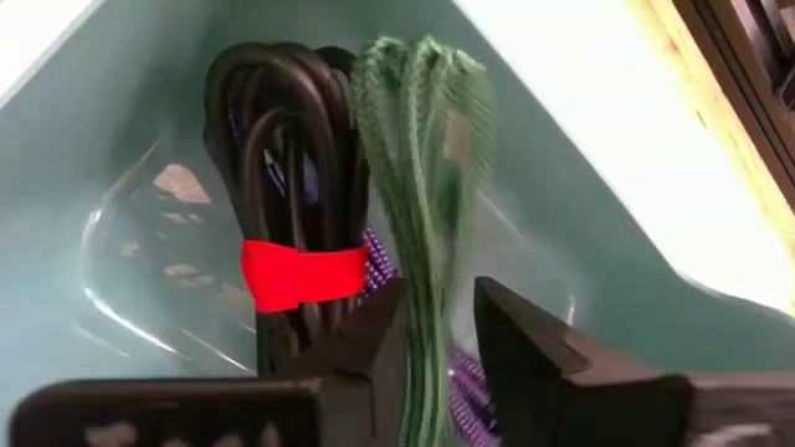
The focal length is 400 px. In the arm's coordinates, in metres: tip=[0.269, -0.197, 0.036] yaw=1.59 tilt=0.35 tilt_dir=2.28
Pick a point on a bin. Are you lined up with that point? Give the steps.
Bin: pixel (126, 297)
Where the gripper would land: (442, 290)
Error right in the image ≈ -0.091 m
Error up in the image ≈ -0.009 m
Image right, in the arm's axes = (cos(yaw), sin(yaw)) = (cos(1.59), sin(1.59)) = (-0.019, 1.000)
Image up, in the arm's axes = (-sin(yaw), cos(yaw)) = (-1.000, -0.019)
Move = error right × image right + error up × image up = -0.091 × (-0.019, 1.000) + (-0.009) × (-1.000, -0.019) = (0.011, -0.091) m
Target = tip + move = (0.269, -0.197) + (0.011, -0.091) = (0.280, -0.288) m
Distance to move = √(0.011² + (-0.091)²) = 0.092 m
Lined up (within 0.02 m)? 0.092 ≥ 0.02, so no
